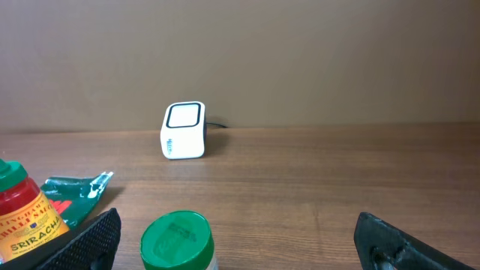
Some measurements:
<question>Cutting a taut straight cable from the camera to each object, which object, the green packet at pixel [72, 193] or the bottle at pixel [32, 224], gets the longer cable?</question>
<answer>the green packet</answer>
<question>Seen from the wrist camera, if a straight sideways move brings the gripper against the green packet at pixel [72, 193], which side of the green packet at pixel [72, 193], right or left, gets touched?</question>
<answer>right</answer>
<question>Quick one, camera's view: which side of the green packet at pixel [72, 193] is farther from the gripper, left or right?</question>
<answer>left</answer>
